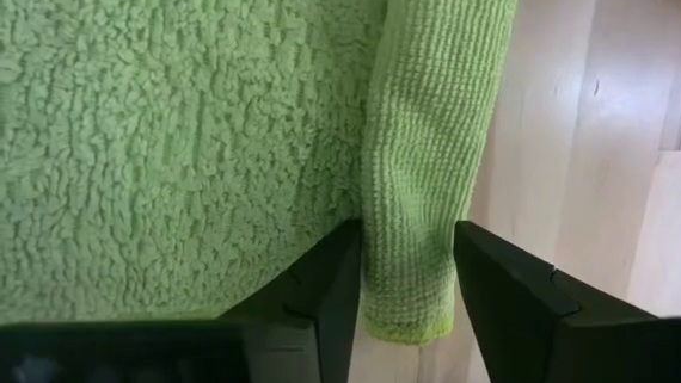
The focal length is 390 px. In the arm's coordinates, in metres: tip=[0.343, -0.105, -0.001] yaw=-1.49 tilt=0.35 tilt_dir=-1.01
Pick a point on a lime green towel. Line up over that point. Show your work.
Lime green towel: at (247, 94)
Spot straight below the gripper: (422, 239)
Offset right in the image ≈ -0.044 m
Offset up in the image ≈ 0.040 m
Image right, in the arm's axes = (cos(yaw), sin(yaw)) = (cos(-1.49), sin(-1.49)) = (0.081, -0.997)
Image up, in the arm's axes = (-sin(yaw), cos(yaw)) = (0.997, 0.081)
Move = offset right × image right + offset up × image up = -0.044 × (0.081, -0.997) + 0.040 × (0.997, 0.081) = (0.036, 0.047) m
Goal = tip + move = (0.343, -0.105) + (0.036, 0.047) = (0.379, -0.058) m
Distance to move = √(0.036² + 0.047²) = 0.059 m
Lined up before moving (within 0.02 m)? 0.059 ≥ 0.02, so no
